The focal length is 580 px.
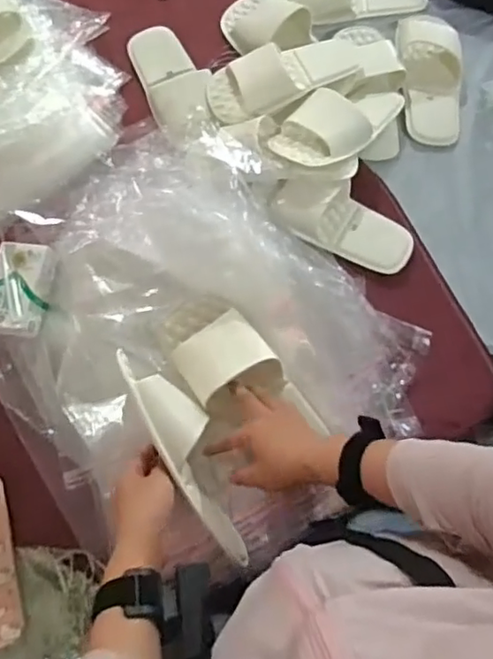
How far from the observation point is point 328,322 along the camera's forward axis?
69.5 cm

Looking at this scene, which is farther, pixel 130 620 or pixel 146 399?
pixel 146 399

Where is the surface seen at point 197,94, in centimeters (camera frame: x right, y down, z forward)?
(-6.8, -32.8, 77.0)

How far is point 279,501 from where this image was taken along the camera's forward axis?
677 millimetres

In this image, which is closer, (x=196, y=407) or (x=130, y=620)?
(x=130, y=620)

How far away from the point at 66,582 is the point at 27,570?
52 millimetres

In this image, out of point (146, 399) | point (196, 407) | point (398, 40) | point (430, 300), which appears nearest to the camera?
point (146, 399)

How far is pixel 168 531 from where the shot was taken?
65.5 cm

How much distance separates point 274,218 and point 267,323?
6.23 inches

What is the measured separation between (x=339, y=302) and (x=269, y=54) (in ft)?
1.11

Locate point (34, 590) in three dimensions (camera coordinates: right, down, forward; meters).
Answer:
(-0.216, 0.259, 0.653)

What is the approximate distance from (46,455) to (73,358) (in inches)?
4.24

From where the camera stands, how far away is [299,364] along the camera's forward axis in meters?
0.69

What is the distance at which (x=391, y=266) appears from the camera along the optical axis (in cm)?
75.0

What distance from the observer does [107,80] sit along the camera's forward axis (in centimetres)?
82.3

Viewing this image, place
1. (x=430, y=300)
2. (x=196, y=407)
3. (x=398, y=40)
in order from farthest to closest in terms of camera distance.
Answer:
(x=398, y=40), (x=430, y=300), (x=196, y=407)

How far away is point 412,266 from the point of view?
2.503 feet

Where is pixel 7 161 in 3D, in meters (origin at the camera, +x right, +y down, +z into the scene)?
(-0.323, -0.229, 0.768)

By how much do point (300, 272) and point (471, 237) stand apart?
0.25m

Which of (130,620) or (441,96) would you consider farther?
(441,96)

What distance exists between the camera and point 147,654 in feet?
1.56

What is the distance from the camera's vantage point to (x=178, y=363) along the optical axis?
2.274 feet

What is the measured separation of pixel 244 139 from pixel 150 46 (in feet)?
0.81
